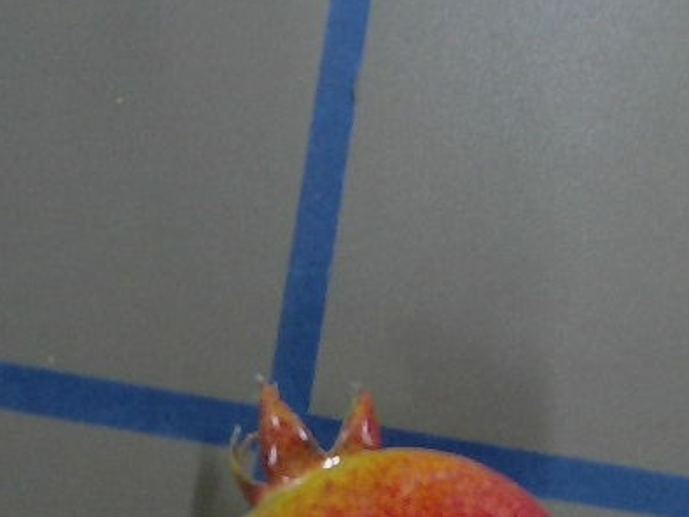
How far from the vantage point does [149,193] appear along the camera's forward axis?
0.615 ft

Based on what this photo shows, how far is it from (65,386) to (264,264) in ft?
0.17

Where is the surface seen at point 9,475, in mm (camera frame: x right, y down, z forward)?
(-73, 48, 178)

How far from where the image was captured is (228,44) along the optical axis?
19.3 centimetres

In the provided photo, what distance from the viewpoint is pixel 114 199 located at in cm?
18.7

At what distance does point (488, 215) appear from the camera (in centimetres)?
19.4

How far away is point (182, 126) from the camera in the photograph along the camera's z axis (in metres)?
0.19

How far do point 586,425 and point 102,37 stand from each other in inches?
5.77

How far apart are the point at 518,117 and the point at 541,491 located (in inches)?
3.47

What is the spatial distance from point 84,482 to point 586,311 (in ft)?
0.40

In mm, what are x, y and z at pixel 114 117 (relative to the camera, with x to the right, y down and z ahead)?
(-55, -33, 189)

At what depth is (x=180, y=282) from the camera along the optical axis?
186 millimetres

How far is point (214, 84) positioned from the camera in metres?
0.19

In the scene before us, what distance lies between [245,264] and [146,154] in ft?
0.12

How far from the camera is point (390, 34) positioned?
0.20 m

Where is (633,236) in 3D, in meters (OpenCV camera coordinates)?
(0.070, -0.005, 0.196)

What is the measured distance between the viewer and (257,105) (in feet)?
0.63

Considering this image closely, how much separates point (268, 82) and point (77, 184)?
5.1cm
